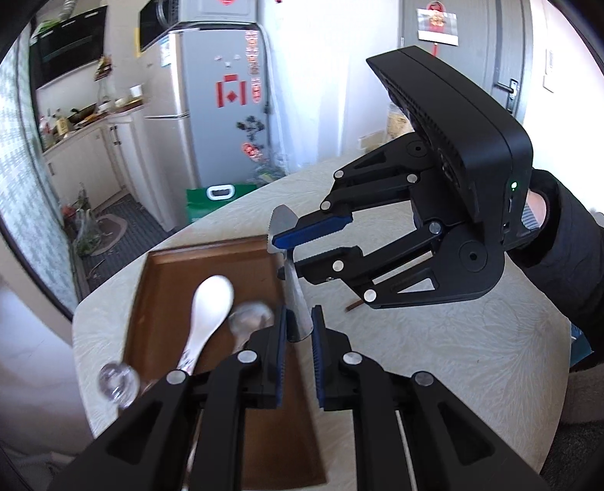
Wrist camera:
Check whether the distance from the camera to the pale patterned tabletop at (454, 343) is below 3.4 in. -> Nope.
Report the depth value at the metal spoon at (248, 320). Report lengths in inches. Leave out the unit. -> 8.2
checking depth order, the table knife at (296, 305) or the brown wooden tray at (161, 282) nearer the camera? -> table knife
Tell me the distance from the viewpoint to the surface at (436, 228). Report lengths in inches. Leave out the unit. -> 4.6
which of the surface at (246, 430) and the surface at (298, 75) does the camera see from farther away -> surface at (298, 75)
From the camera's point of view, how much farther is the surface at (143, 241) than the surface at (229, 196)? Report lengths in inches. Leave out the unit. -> 13.5
